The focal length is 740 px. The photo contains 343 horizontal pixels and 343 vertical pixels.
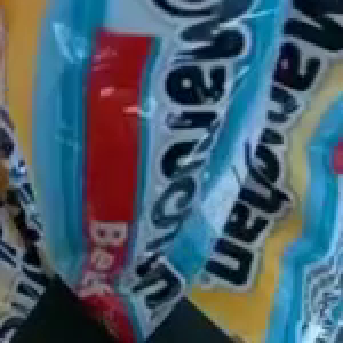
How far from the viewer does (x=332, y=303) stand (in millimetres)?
185

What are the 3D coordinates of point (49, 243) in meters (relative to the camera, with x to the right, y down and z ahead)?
(-0.015, 0.009, 0.090)

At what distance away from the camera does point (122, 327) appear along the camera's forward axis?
8.6 cm

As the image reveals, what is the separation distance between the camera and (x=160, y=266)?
0.09m

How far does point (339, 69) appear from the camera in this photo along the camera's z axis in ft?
0.52

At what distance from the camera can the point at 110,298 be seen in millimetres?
90

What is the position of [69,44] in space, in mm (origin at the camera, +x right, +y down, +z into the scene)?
(-12, -14, 84)

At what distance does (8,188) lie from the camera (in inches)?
3.87

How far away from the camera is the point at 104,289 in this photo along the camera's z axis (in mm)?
90

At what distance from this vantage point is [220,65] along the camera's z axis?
8.7cm

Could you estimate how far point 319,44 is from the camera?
6.12 inches

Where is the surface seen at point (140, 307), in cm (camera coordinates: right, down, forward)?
(-0.4, 1.6, 9.0)
